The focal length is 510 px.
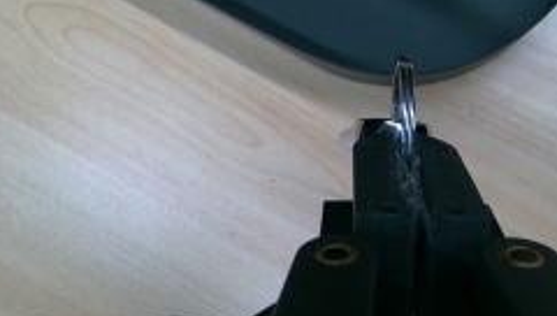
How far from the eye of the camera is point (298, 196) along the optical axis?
0.725ft

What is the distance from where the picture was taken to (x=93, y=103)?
0.797 feet

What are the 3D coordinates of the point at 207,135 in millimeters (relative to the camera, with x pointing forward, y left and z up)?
(231, 30, 10)

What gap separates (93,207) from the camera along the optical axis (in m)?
0.242

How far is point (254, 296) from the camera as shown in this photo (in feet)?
0.738

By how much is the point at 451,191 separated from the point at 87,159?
197 mm

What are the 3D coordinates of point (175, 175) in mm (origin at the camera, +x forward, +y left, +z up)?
(234, 44, -8)

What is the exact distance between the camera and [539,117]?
0.648 feet

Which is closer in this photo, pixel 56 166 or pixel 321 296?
pixel 321 296

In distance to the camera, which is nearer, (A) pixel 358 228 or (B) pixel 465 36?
(A) pixel 358 228

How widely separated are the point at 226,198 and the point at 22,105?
10.5 cm

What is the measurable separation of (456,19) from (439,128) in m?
0.047

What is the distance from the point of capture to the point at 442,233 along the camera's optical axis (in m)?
0.076

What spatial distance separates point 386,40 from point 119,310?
16.8 centimetres

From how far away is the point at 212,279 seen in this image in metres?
0.229

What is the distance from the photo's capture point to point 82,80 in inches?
9.62

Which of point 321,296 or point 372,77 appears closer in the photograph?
point 321,296
